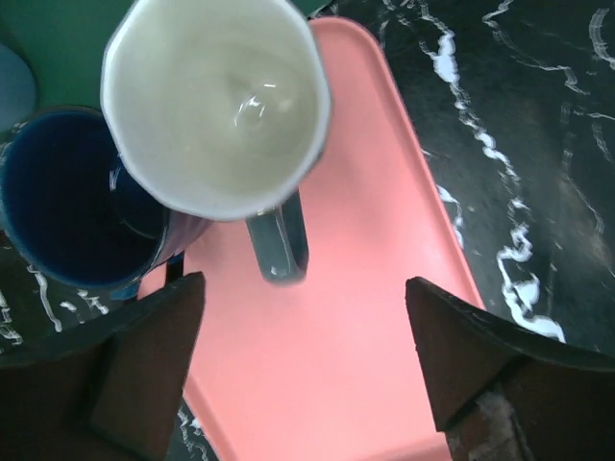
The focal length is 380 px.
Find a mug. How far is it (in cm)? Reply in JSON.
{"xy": [186, 115], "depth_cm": 13.3}
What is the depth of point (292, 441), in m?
0.287
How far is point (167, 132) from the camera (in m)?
0.133
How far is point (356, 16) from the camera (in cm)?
22.1
